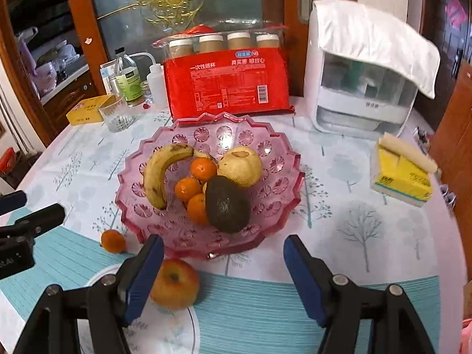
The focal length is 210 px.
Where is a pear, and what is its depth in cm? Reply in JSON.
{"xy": [242, 165], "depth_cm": 29.1}
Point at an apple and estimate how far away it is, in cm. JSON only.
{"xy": [175, 284], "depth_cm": 20.8}
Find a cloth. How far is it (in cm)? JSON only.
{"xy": [370, 36], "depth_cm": 23.1}
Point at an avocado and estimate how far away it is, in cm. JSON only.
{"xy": [227, 204], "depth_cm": 24.8}
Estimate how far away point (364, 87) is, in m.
0.32
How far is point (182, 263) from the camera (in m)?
0.23
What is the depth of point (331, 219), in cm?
29.9
